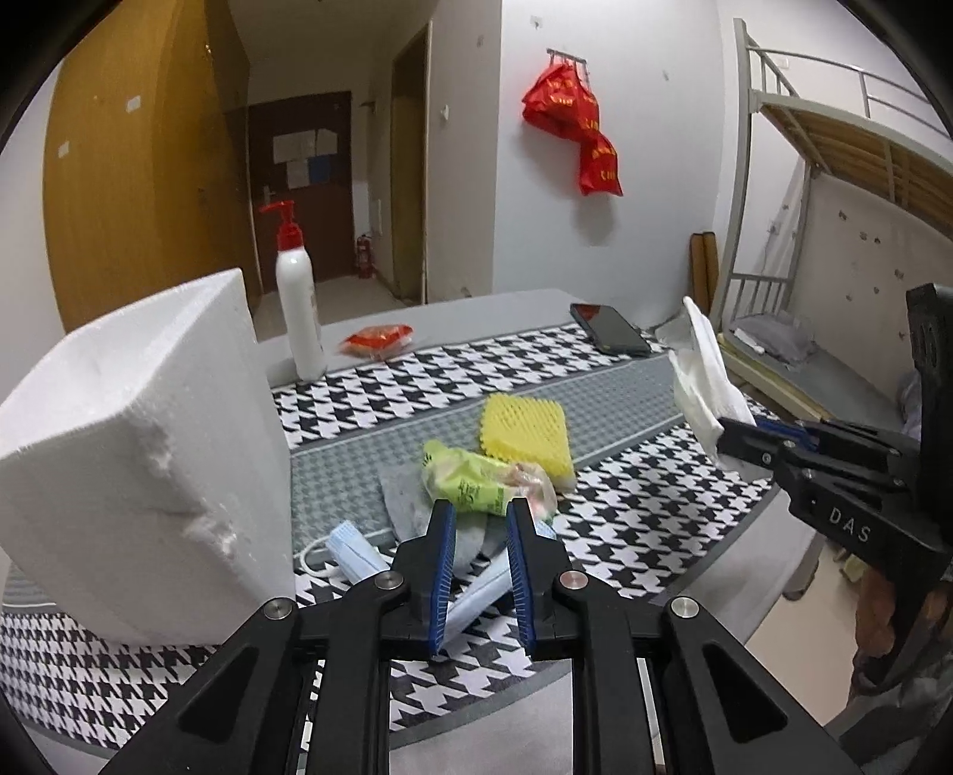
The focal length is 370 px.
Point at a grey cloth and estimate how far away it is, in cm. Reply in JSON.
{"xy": [785, 337], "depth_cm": 114.7}
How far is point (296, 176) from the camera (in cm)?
268.9
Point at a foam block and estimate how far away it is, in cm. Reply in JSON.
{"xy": [196, 467], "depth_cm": 10.4}
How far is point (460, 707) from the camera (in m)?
0.140
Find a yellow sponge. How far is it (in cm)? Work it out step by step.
Location: (521, 428)
Opposite edges: (480, 435), (569, 447)
Apparent size = sqrt((569 - 480)^2 + (447 - 435)^2) = 90 px
Physical size ≈ 6.9 cm
Distance from the camera = focal length * physical size / apparent size = 370 * 6.9 / 90 = 28.4 cm
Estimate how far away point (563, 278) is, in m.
1.552
